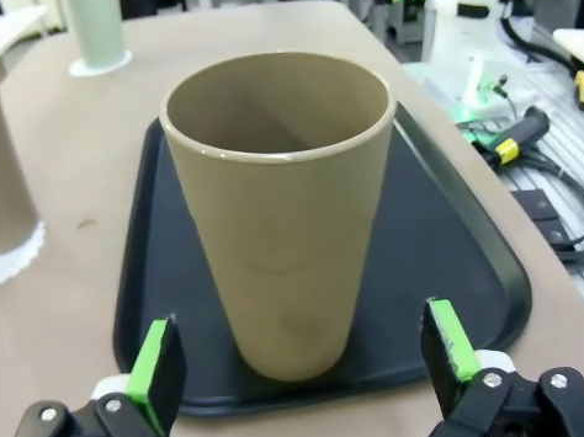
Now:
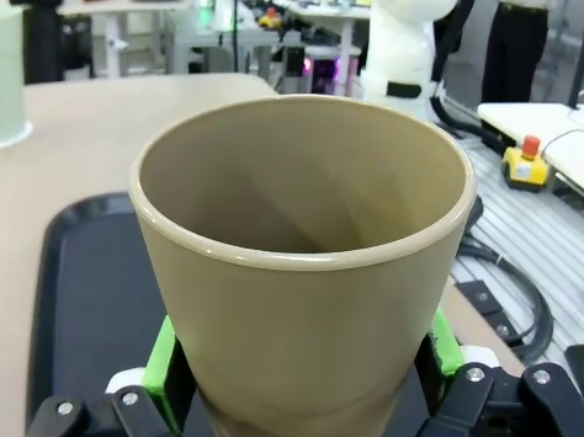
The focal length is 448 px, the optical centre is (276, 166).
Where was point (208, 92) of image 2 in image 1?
[290, 21]
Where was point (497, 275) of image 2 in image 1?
[557, 186]
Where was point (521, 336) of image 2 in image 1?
[574, 243]
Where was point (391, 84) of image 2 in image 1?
[461, 5]
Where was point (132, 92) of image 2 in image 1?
[221, 22]
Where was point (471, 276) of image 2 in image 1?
[532, 185]
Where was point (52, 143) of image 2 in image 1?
[149, 67]
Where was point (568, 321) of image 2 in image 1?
out of view
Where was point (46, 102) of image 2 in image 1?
[142, 34]
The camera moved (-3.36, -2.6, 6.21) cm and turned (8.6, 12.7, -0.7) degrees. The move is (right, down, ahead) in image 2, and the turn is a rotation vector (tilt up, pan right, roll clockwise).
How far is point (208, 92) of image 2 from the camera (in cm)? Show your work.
Match in image 1: (290, 21)
Lens distortion: too large to triangulate
Depth ~ 69.0 cm
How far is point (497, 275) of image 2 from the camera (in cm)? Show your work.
Match in image 1: (557, 186)
Lens distortion: too large to triangulate
Depth ~ 56.2 cm
